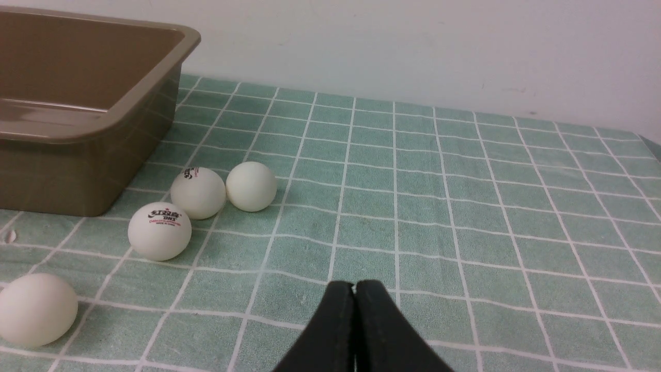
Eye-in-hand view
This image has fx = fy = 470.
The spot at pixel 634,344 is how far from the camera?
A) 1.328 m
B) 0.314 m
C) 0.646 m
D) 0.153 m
B)
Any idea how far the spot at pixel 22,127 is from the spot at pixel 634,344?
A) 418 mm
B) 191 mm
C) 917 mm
A)
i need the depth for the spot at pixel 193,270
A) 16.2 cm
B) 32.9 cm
B)
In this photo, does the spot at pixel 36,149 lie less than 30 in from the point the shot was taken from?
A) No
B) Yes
B)
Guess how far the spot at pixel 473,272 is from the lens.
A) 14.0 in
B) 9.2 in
A)
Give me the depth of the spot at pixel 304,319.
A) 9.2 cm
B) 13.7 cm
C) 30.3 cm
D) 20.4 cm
C)
